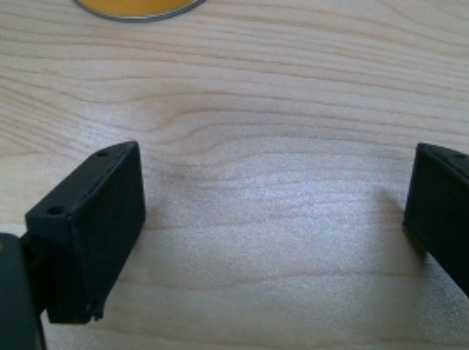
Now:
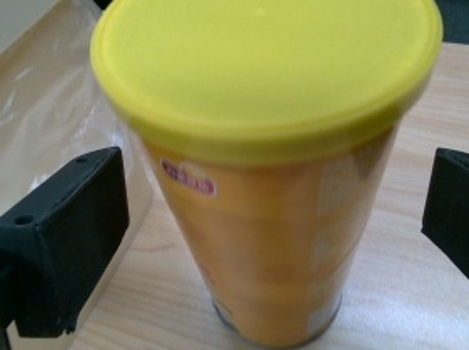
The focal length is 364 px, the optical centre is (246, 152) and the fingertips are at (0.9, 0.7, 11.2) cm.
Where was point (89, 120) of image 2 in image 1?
out of view
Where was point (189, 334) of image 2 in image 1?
[31, 15]
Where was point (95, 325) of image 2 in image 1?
out of view
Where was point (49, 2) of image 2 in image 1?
out of view
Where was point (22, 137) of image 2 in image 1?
out of view
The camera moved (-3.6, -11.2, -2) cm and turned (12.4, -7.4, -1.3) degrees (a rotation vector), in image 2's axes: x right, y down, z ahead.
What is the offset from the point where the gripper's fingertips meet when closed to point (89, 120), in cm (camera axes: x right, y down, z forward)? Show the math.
Match in image 1: out of view, so can't triangulate
Estimated depth ≈ 14.1 cm
Right of the camera = (x - centre x) * depth / focal length = (89 - 246) * 14.1 / 364 = -6.1 cm
Down from the camera = (y - centre y) * depth / focal length = (120 - 152) * 14.1 / 364 = -1.2 cm
Offset = (right, down, depth) - fingertips = (-6.1, -1.2, 14.1) - (0.9, 0.7, 11.2) = (-7.0, -1.9, 2.9) cm
Between the fingers? no
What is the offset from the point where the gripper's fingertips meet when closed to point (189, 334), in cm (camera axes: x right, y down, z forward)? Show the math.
Match in image 1: (31, 15)
Lens distortion: small
Corrected for the turn = (31, 15) rotated by (-12.4, 7.4, 1.3) degrees = (102, 101)
Disparity in y = 101 - 334 = -233 px
Pixels from centre = 101 - 152 = -51 px
Depth = (focal length * move down - pixels from centre * move ahead) / disparity = (364 * (-11.2) - (-51) * (-2)) / (-233) = (-4076.8 - 102) / (-233) = -4178.8 / (-233) = 17.9 cm
Right of the camera = (x - centre x) * depth / focal length = (189 - 246) * 17.9 / 364 = -2.8 cm
Down from the camera = (y - centre y) * depth / focal length = (334 - 152) * 17.9 / 364 = 8.9 cm
Offset = (right, down, depth) - fingertips = (-2.8, 8.9, 17.9) - (0.9, 0.7, 11.2) = (-3.7, 8.2, 6.7) cm
Between the fingers? no
